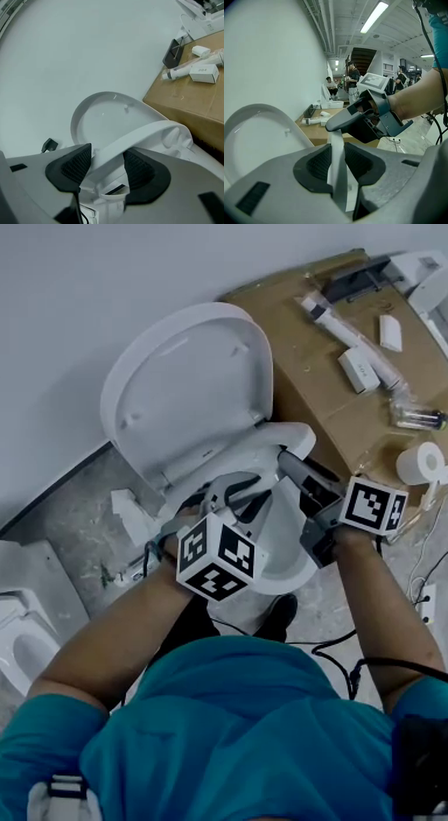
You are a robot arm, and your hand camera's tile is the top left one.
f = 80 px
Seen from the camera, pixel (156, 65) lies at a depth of 20.8 in.
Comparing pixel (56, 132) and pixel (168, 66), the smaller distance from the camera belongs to pixel (168, 66).
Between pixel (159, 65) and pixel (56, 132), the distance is 40.9 in.
